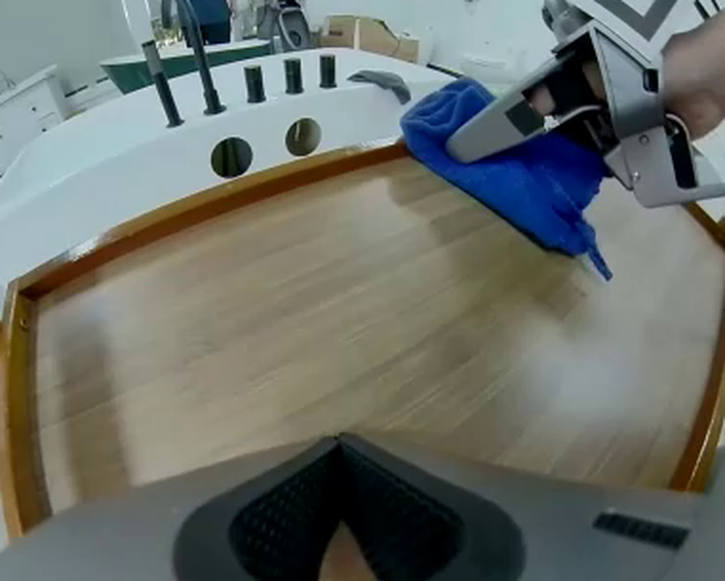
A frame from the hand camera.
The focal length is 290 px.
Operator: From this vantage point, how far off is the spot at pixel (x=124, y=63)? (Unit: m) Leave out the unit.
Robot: 1.252
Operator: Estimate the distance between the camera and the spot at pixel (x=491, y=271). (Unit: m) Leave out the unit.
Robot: 0.164
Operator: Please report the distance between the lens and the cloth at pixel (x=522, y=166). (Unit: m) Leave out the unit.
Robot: 0.176
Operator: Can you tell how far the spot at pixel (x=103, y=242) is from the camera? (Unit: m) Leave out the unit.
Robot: 0.133
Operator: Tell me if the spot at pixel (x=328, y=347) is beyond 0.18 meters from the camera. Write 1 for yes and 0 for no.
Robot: 0
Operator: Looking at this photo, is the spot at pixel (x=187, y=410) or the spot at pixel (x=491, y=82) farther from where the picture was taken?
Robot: spot at pixel (x=491, y=82)
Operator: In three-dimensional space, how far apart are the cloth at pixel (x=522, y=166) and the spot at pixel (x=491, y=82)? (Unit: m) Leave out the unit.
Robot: 3.257
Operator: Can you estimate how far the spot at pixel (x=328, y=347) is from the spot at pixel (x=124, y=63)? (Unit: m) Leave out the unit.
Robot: 2.444
